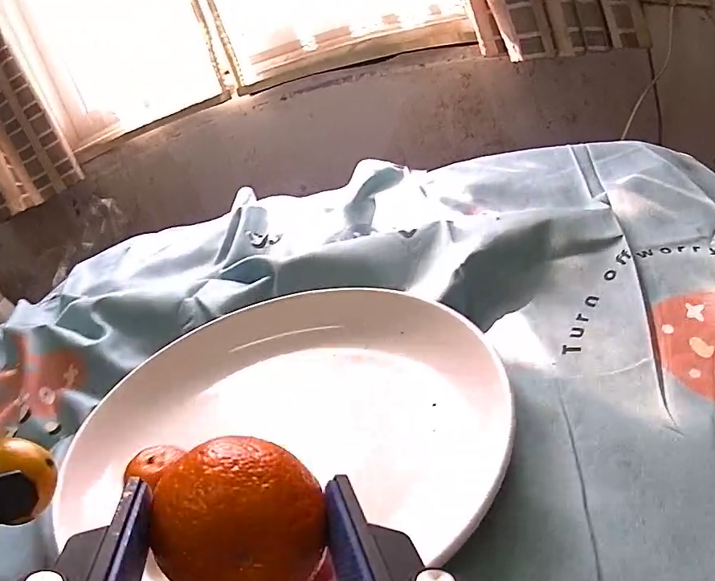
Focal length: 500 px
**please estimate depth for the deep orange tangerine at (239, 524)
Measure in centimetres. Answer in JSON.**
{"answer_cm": 9.5}

